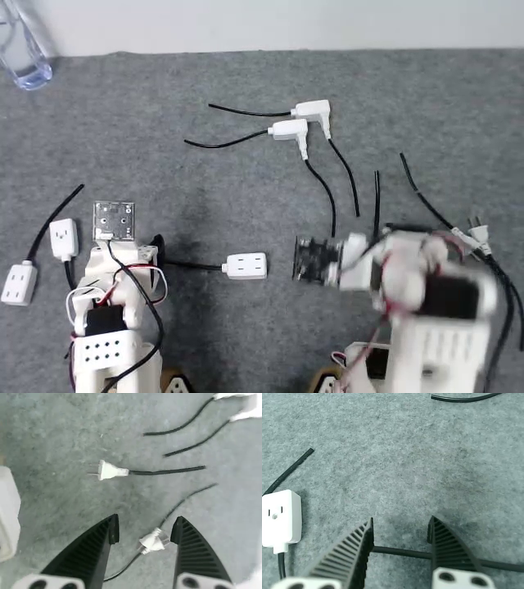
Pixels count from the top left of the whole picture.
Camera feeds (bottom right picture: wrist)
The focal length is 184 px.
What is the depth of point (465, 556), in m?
0.083
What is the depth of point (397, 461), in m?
0.196
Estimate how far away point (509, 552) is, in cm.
15.2
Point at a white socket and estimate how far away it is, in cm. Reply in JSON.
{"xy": [280, 517], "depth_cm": 16.4}
